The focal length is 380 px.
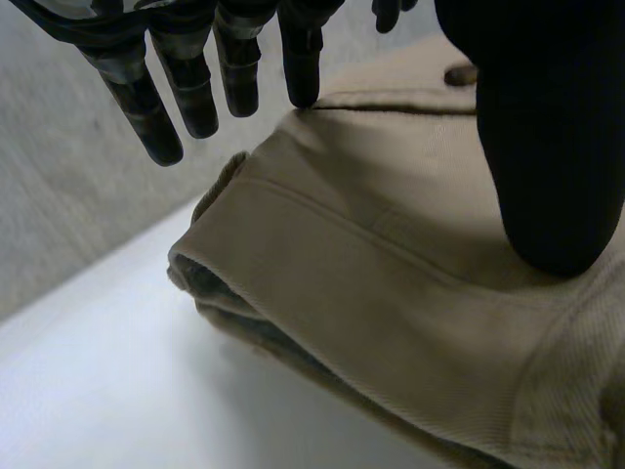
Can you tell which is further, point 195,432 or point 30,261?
point 30,261

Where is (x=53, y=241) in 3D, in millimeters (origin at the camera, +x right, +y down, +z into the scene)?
(-328, 5, 478)

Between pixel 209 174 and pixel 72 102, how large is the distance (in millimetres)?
198

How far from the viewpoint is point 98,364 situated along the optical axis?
0.23m

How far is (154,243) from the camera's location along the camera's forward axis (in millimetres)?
448

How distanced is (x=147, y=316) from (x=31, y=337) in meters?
0.16

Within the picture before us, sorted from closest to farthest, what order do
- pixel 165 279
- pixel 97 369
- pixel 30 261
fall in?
pixel 97 369
pixel 165 279
pixel 30 261

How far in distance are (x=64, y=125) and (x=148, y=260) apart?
23.3 cm

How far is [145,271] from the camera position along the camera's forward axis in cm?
36.3

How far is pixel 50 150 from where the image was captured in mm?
470

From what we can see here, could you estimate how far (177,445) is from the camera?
15.1 centimetres

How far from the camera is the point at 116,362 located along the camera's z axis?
0.747 feet

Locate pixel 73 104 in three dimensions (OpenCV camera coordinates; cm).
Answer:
(-30.3, -16.9, 48.1)

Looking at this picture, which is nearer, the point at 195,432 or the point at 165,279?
the point at 195,432

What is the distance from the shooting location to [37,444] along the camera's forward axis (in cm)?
18.9

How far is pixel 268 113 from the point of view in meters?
0.65

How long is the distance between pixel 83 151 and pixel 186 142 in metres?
0.14
